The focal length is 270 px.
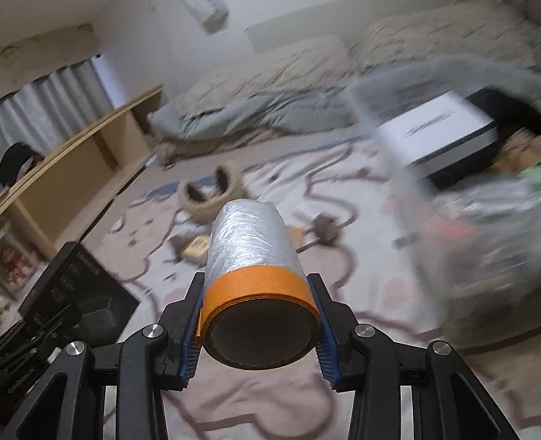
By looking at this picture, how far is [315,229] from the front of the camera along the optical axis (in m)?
0.399

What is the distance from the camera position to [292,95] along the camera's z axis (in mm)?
792

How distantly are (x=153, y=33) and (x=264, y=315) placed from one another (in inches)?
60.49

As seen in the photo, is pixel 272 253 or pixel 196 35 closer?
pixel 272 253

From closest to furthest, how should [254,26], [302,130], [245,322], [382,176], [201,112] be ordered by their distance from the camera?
[245,322] → [382,176] → [302,130] → [201,112] → [254,26]

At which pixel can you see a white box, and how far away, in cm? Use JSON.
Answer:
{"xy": [438, 128], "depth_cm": 21.7}

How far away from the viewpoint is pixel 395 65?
26.52 inches

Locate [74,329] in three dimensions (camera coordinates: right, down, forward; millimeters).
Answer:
(-178, 103, 182)

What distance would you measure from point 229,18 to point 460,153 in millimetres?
1258

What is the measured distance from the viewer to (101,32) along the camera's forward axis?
1.048 m

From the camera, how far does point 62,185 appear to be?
89.6 cm

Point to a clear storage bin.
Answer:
[486,217]

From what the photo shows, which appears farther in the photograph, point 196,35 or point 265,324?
point 196,35

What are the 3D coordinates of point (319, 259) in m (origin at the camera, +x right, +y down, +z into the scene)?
(0.072, 0.058, 0.388)

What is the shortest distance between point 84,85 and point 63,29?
0.391 meters

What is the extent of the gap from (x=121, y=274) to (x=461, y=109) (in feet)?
2.179

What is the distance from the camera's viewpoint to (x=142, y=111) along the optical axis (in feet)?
4.292

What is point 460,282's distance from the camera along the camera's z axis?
168 mm

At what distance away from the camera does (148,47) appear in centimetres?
112.1

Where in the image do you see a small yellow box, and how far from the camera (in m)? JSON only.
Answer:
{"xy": [195, 248], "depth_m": 0.480}
